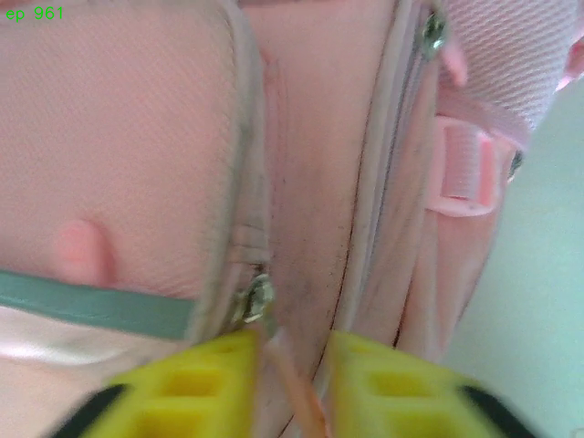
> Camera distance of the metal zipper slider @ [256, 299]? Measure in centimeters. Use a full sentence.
Seen from the camera, the metal zipper slider @ [256, 299] lies at a depth of 9.1 centimetres.
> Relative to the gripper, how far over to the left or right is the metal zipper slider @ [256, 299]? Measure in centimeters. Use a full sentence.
The left-right offset of the metal zipper slider @ [256, 299] with respect to the end effector is 1.0 centimetres to the left.
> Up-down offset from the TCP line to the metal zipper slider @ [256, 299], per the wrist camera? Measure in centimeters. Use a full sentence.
The gripper's vertical error to the metal zipper slider @ [256, 299], expressed in its own frame, is 1.3 centimetres up.
